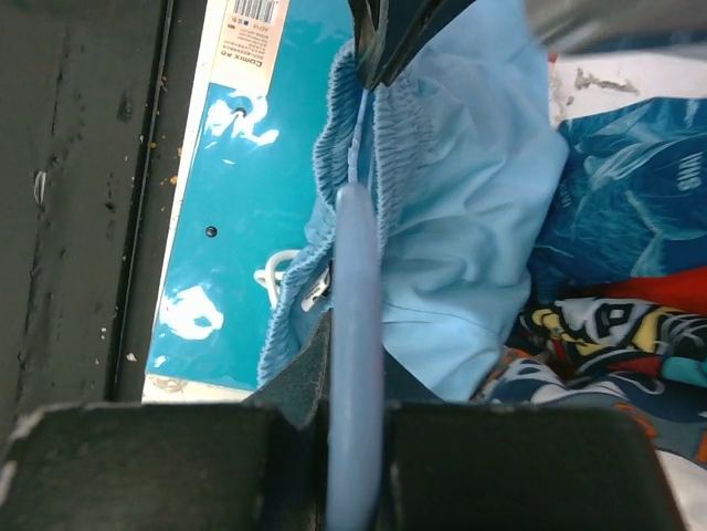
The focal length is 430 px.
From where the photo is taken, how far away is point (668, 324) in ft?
0.64

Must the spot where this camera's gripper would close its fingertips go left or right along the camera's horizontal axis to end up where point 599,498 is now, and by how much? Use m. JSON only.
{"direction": "right", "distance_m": 0.020}

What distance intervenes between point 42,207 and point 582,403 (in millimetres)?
364

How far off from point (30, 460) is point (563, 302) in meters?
0.29

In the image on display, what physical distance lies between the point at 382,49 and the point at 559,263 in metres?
0.20

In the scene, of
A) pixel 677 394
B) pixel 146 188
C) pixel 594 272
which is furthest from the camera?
pixel 146 188

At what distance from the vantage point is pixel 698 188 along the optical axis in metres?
0.18

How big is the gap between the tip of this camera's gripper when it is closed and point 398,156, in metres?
0.10

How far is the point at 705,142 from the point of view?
0.631ft

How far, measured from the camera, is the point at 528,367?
0.24 m

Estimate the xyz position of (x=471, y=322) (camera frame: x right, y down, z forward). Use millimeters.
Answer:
(76, 35, 274)

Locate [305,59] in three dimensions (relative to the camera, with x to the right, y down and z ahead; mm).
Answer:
(-33, -149, 308)

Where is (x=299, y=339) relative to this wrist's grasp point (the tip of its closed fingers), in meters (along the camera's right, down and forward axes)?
(-0.032, 0.027, 0.138)

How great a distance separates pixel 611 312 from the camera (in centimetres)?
23.1

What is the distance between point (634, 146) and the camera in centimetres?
23.2

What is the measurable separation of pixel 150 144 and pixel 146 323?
142mm

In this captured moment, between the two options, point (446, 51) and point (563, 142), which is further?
point (446, 51)

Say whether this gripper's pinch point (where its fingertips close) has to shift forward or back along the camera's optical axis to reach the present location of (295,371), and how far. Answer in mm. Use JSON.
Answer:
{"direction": "back", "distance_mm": 53}

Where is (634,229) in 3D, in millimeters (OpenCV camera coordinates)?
(143, -19, 217)

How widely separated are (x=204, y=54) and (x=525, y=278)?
0.28 m

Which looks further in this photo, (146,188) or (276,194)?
(146,188)

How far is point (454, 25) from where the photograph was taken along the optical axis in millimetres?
303

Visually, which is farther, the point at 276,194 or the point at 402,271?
the point at 276,194

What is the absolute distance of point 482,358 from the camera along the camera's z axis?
10.84 inches

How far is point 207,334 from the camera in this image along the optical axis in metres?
0.31

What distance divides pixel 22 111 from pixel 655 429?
1.367 feet

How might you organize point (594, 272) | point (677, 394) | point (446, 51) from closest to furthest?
point (677, 394)
point (594, 272)
point (446, 51)
